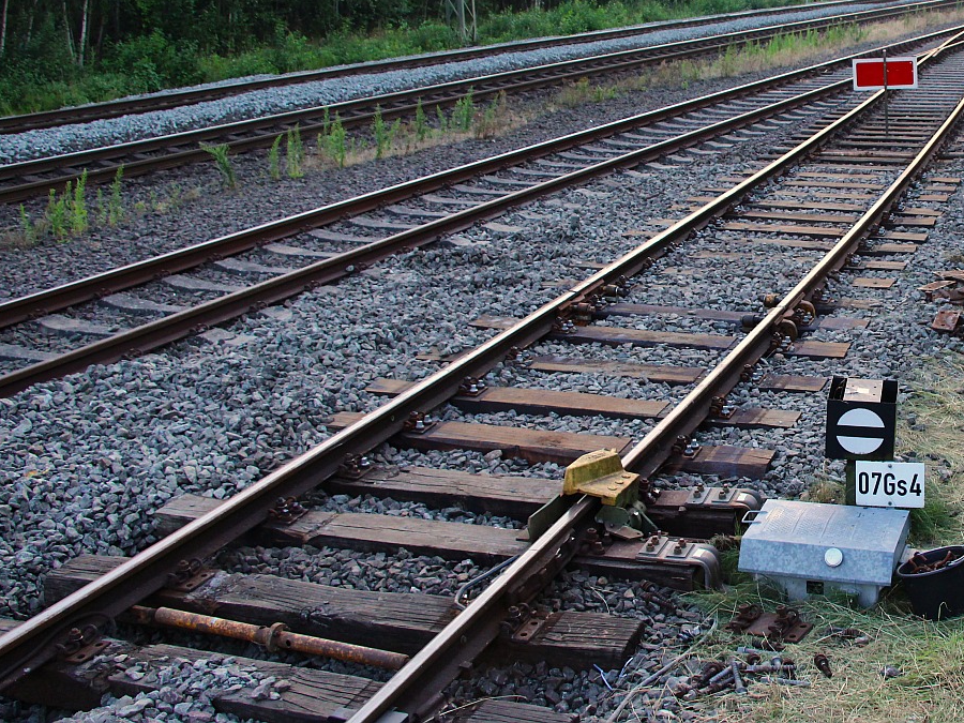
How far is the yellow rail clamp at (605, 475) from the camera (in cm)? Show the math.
Opposite edges: (563, 478), (638, 478)
Actual size ≈ 32.4 cm
Apparent size = 638 - 563 = 75 px
Focal length ≈ 1100 px
Distance = focal length * actual size / apparent size = 1100 * 32.4 / 75 = 475.2 cm
